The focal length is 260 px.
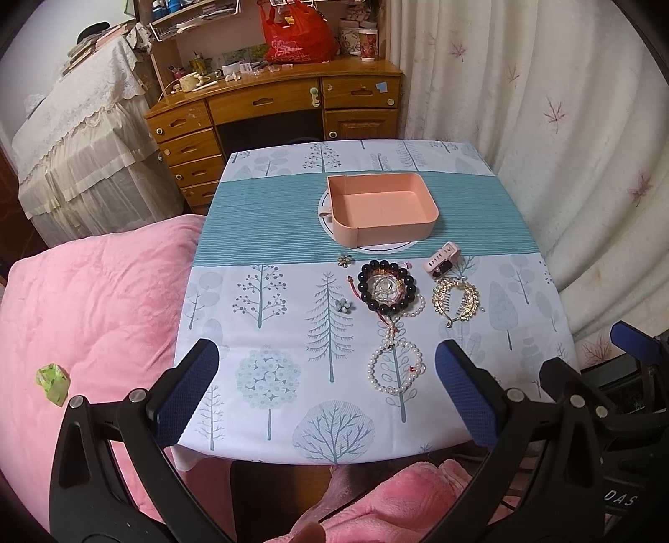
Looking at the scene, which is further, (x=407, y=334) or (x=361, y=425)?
(x=407, y=334)

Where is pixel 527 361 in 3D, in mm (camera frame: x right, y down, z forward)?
(299, 145, 276)

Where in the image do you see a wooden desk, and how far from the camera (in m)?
[272, 109], 0.969 m

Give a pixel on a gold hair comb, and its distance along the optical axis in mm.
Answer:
(457, 301), 344 mm

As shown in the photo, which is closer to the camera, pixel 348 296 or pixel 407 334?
pixel 407 334

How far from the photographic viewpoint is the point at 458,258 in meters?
0.385

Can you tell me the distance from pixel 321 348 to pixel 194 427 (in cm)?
21.4

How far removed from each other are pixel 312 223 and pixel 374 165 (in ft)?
0.704

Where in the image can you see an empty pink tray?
(418, 222)

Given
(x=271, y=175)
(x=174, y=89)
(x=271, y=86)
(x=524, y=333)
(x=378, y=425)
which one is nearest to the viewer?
(x=378, y=425)

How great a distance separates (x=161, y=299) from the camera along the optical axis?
529 mm

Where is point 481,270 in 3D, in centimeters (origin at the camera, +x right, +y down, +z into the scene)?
(25.4, 1.1, 37.0)

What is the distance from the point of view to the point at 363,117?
1.025 m

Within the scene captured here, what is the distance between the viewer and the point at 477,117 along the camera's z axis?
542mm

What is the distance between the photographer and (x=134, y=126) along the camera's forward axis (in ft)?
2.955

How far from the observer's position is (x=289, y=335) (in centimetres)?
33.5

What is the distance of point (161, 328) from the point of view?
49.0 cm

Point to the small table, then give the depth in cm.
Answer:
[251, 234], 43.9 cm

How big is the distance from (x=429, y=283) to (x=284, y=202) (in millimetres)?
301

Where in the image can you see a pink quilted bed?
(84, 313)

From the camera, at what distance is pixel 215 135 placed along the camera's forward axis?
1.033 metres

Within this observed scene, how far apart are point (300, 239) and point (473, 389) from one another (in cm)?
37.5

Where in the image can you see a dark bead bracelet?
(387, 288)
